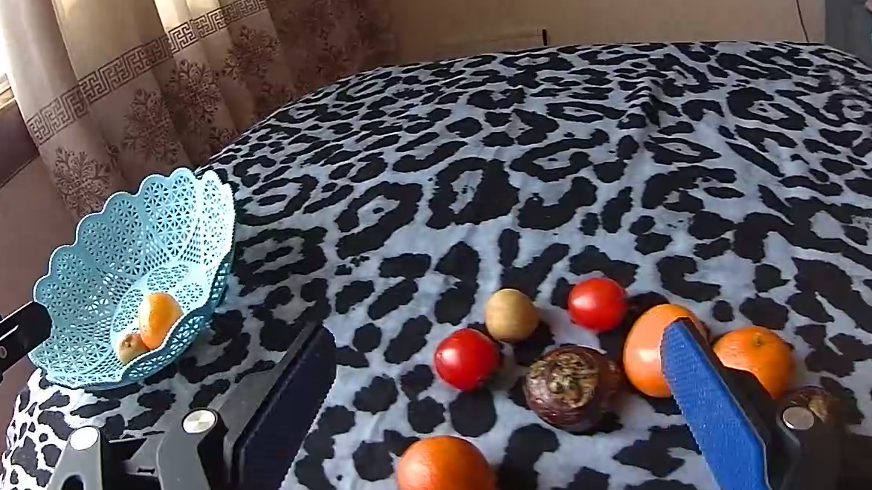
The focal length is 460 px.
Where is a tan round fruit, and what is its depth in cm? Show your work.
Position in the image: (511, 314)
Opposite edges: (490, 296), (530, 336)
Apparent size = √((530 - 490)² + (336 - 296)²) = 57 px
True size ≈ 2.8 cm
Depth = focal length · true size / apparent size = 460 · 2.8 / 57 = 22.6 cm
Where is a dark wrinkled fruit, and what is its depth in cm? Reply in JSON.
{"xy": [573, 388], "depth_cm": 17.6}
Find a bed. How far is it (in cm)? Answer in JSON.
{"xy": [651, 157], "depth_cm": 32.1}
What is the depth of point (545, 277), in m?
0.26
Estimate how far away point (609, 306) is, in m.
0.21
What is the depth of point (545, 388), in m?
0.18
